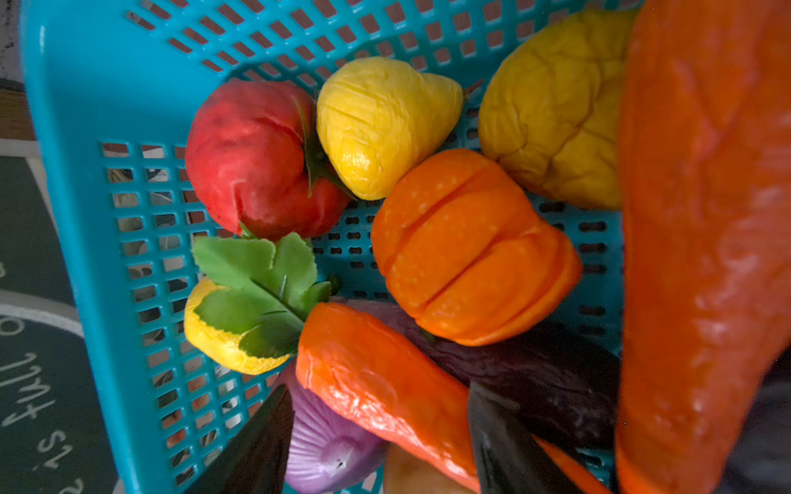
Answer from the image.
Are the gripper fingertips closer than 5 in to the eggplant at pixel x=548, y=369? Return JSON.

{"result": true}

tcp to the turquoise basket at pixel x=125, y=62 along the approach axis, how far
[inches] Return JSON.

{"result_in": 3.1}

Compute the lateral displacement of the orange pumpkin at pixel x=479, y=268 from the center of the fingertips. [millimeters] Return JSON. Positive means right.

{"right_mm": 33}

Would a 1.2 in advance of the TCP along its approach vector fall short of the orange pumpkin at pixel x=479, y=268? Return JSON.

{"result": false}

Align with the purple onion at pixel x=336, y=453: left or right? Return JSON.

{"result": "left"}

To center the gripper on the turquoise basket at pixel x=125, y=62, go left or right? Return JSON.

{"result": "left"}

